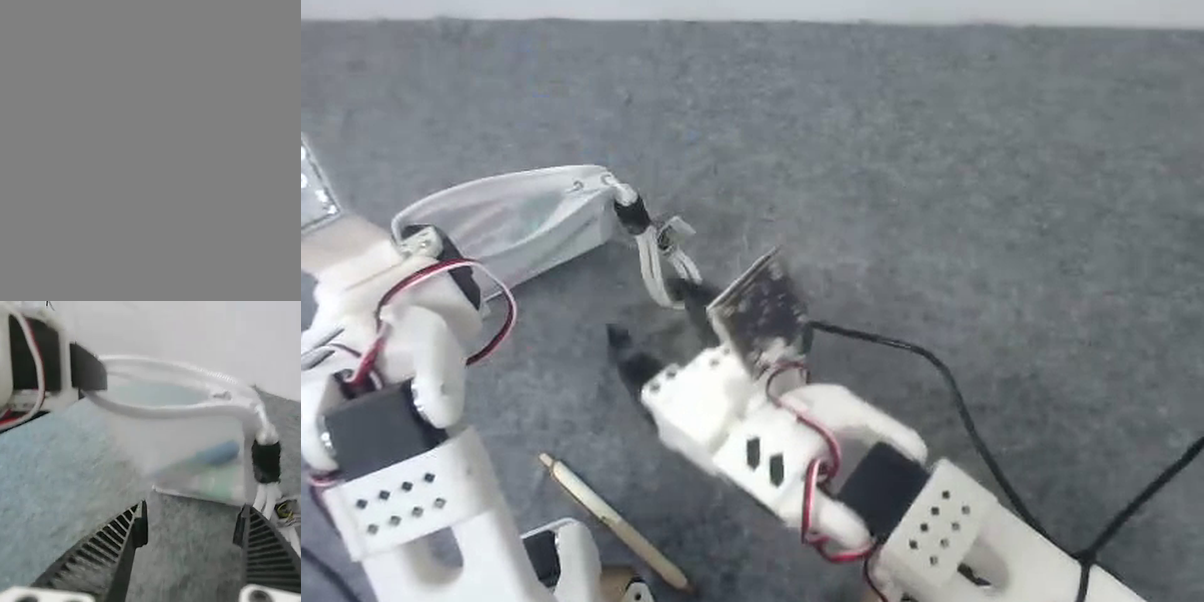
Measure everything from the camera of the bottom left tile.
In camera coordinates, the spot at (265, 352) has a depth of 49cm.
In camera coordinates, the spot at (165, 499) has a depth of 33cm.
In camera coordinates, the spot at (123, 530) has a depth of 11cm.
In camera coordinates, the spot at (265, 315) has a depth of 46cm.
